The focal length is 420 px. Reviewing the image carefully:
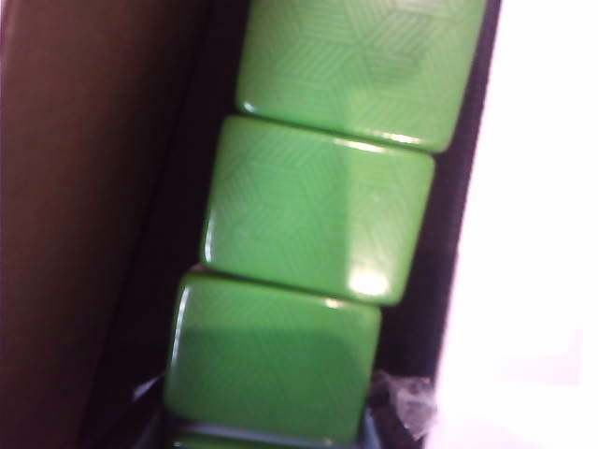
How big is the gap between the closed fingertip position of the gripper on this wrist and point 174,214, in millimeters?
51

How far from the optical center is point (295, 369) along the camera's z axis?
86 mm

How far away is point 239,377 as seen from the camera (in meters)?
0.086

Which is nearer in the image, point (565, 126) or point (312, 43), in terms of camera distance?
point (312, 43)

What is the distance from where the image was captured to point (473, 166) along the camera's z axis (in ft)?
0.358

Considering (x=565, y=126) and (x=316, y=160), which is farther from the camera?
(x=565, y=126)

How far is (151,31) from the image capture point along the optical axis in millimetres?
77

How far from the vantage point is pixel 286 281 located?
8.5cm

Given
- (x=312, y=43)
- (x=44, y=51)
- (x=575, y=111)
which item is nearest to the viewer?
(x=44, y=51)

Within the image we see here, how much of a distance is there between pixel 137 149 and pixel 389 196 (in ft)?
0.172

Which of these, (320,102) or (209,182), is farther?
(209,182)

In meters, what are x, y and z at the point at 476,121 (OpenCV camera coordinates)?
(0.043, -0.026, 0.107)

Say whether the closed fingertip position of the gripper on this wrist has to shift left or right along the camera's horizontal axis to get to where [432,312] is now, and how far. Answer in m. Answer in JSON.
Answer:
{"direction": "right", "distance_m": 0.043}

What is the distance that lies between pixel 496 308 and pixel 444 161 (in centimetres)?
4.2

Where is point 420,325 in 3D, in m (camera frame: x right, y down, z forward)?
(0.030, 0.027, 0.114)

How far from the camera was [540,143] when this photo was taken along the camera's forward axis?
108mm

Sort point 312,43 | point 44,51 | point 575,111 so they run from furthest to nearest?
point 575,111, point 312,43, point 44,51

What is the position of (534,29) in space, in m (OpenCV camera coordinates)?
(0.056, -0.048, 0.105)

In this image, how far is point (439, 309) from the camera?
0.114 meters

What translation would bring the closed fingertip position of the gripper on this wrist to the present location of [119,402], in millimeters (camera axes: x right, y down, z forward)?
(-41, 9, 19)

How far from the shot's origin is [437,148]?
83 mm

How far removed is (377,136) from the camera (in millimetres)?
81

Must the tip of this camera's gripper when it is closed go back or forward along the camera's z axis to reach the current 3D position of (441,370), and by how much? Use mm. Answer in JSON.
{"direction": "forward", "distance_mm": 22}

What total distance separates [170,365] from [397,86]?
0.071 metres

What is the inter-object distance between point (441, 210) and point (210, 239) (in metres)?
0.060

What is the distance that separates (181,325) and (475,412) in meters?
0.085
